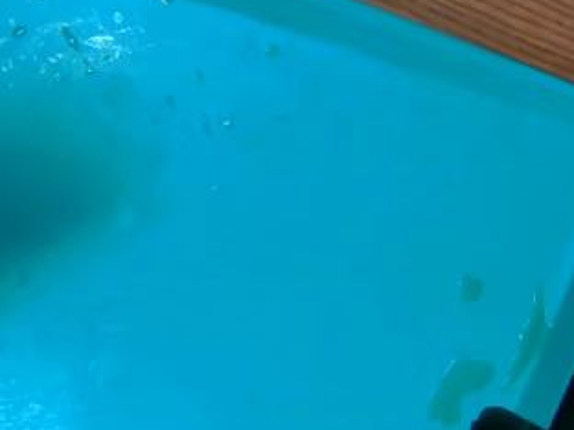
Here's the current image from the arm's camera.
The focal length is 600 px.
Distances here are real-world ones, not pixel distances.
The vector from the spot at pixel (499, 179) to the spot at pixel (166, 127) has a length of 18.3 centimeters.
Of the spot at pixel (109, 144) and the spot at pixel (499, 179), the one farther from the camera is the spot at pixel (499, 179).
In this image, the depth of the spot at pixel (111, 421) is roughly 24.6 centimeters.
The segment joining the spot at pixel (111, 421) and the spot at pixel (348, 328) has a length of 12.3 centimeters.
The estimated depth of the spot at pixel (348, 328) from the camera is 30.2 centimeters.
In camera coordinates, the spot at pixel (276, 43) has a depth of 23.5 centimeters.
The spot at pixel (536, 201) lies at roughly 34.5 centimeters from the camera.
The spot at pixel (166, 127) lies at roughly 22.1 centimeters from the camera.
